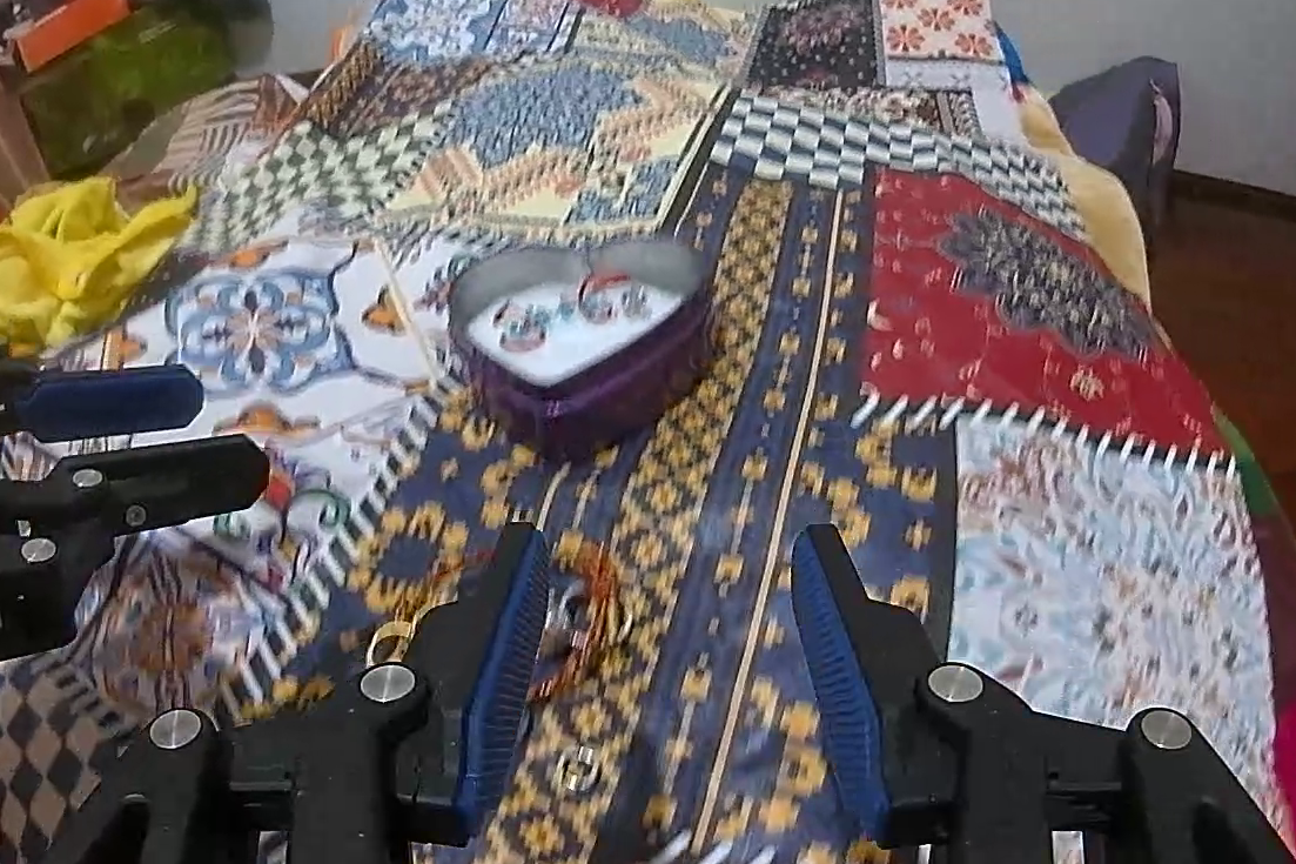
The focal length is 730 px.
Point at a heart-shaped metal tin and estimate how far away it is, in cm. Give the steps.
Location: (648, 287)
Endpoints: (464, 359), (713, 340)
Size in the image = sqrt((713 - 464)**2 + (359 - 340)**2) = 250 px
Physical size ~ 8.8 cm
Depth = focal length * physical size / size in the image = 730 * 8.8 / 250 = 25.7 cm
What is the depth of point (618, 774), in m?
0.160
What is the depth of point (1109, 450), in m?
0.222
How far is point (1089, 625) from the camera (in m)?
0.169
